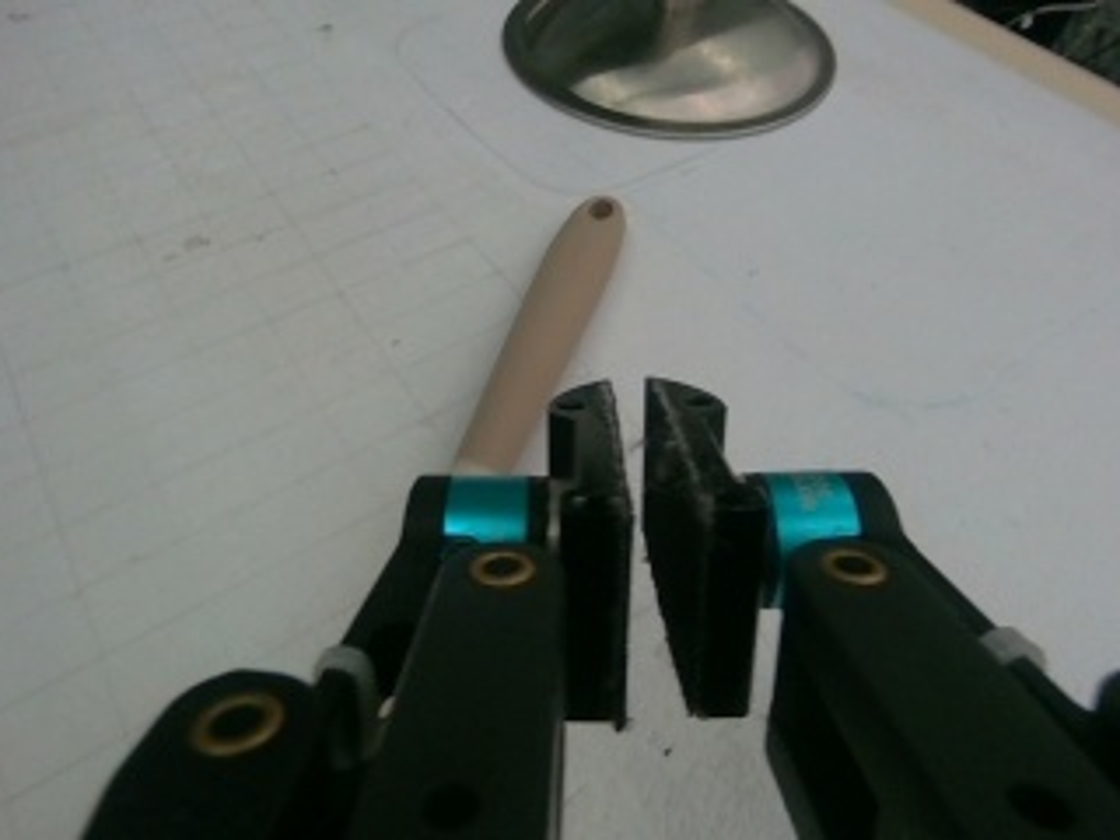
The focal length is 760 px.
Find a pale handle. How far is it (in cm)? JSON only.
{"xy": [568, 288], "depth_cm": 23.3}
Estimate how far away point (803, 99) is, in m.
0.308
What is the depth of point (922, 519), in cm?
19.9
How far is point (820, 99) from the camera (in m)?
0.312
